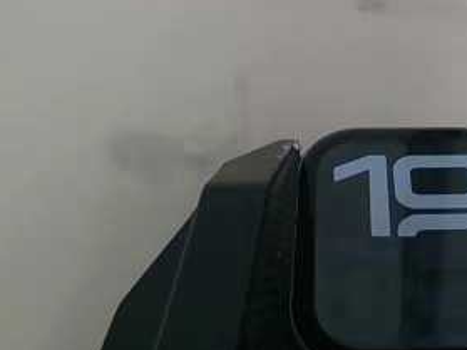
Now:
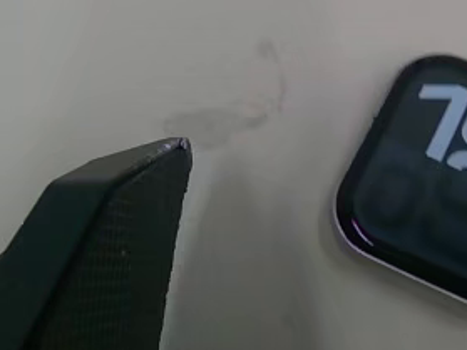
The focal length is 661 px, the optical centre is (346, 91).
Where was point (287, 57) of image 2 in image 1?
[255, 101]
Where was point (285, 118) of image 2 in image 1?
hidden
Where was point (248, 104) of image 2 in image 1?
[199, 140]
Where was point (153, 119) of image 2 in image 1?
[103, 130]
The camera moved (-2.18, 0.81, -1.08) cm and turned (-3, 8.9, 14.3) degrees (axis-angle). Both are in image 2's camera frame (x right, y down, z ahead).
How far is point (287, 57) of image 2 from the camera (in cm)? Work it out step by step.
In image 1: (255, 101)
Lens distortion: small
Without the rotation = (255, 101) rotated by (3, -8.9, -14.3) degrees = (150, 102)
Parallax in x = 150 - 287 = -137 px
Pixels from centre = 150 - 346 = -196 px
Depth = (focal length * move right - pixels from centre * move ahead) / parallax = (661 * (-2.18) - (-196) * (-1.08)) / (-137) = (-1440.98 - 211.68) / (-137) = -1652.66 / (-137) = 12.1 cm
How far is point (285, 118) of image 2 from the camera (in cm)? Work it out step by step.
In image 1: hidden, so can't triangulate
Estimated depth ≈ 11.5 cm
